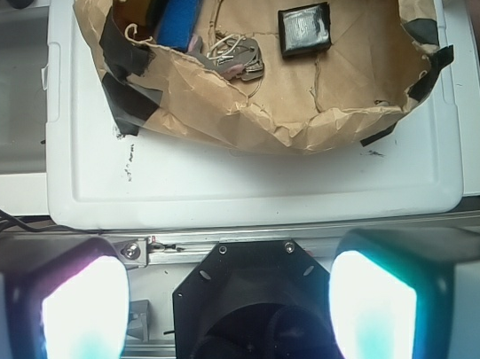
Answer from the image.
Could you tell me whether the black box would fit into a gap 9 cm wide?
yep
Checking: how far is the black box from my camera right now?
The black box has a depth from the camera of 26.8 cm.
